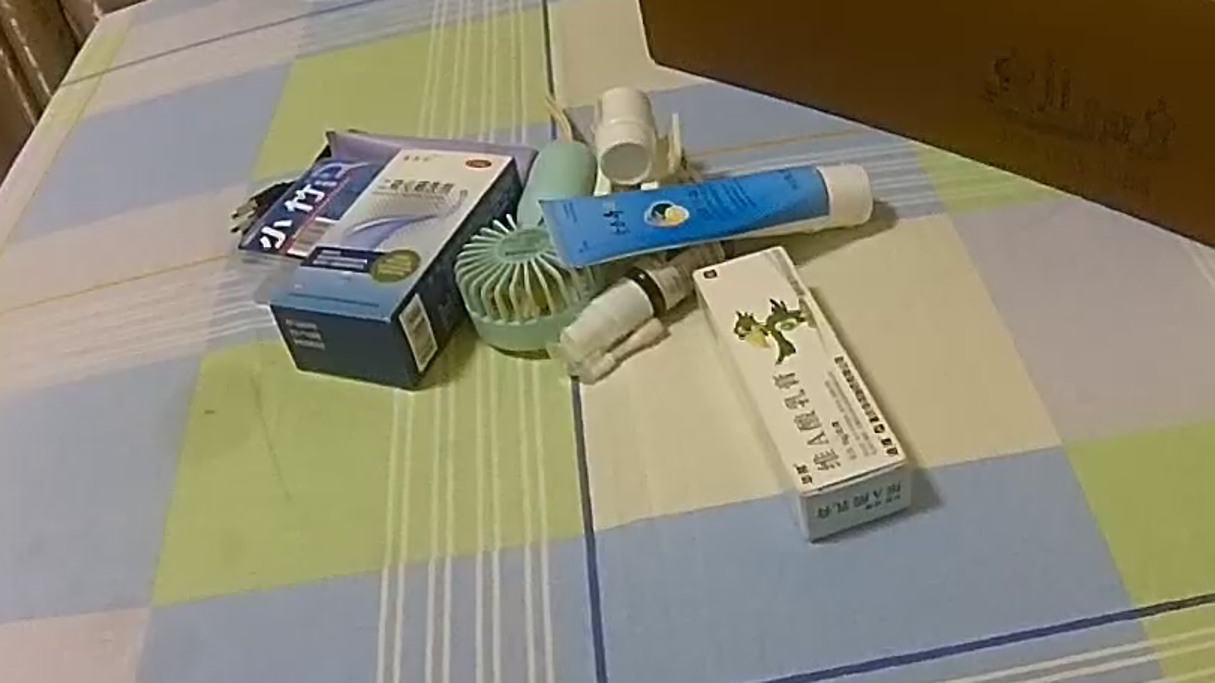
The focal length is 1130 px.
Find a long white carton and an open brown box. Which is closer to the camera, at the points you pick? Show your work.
Long white carton: at (808, 384), depth ≈ 39.2 cm
Open brown box: at (962, 56), depth ≈ 47.0 cm
Depths: 39.2 < 47.0
Answer: long white carton
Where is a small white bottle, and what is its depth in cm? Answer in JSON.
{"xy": [625, 128], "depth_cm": 47.7}
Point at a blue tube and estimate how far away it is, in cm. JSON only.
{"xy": [703, 213], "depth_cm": 46.0}
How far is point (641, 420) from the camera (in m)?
0.430
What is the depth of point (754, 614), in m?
0.365
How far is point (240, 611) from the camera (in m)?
0.394
